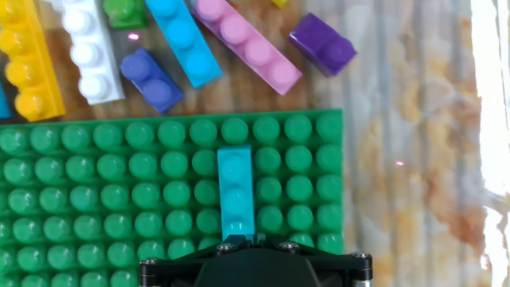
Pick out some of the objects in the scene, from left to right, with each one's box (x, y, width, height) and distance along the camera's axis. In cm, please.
1. yellow toy brick: [0, 0, 65, 122]; 35.8 cm
2. green building baseplate: [0, 110, 343, 177]; 37.3 cm
3. white toy brick: [62, 0, 63, 104]; 34.9 cm
4. purple toy brick: [120, 49, 64, 64]; 35.3 cm
5. pink toy brick: [192, 0, 110, 96]; 34.7 cm
6. purple toy brick: [288, 13, 69, 64]; 33.4 cm

